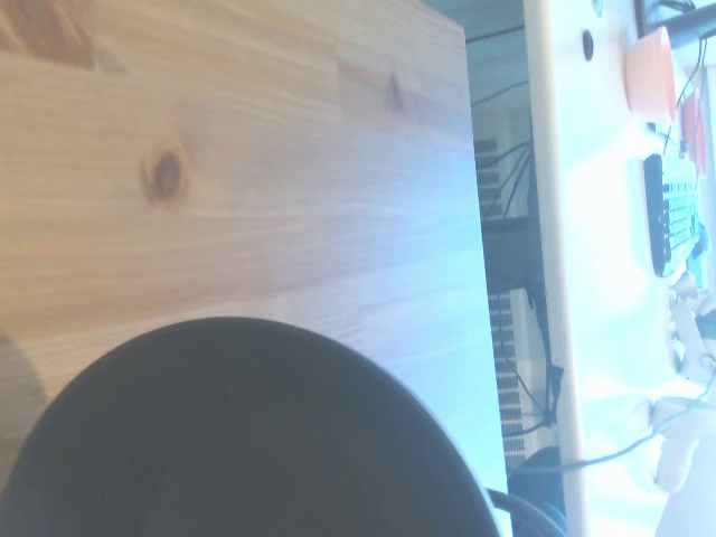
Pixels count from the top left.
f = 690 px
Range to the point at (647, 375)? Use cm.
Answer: 98.9 centimeters
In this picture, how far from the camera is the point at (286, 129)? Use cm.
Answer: 31.6 centimeters
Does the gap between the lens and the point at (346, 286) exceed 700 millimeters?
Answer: Nope
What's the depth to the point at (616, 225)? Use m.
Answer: 0.878 meters
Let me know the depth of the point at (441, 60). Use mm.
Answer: 467 millimeters
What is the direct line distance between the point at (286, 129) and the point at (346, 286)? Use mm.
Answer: 85 millimeters
